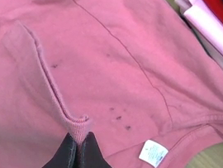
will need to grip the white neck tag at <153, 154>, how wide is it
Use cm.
2.7 centimeters
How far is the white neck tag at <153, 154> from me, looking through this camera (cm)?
37.4 centimeters
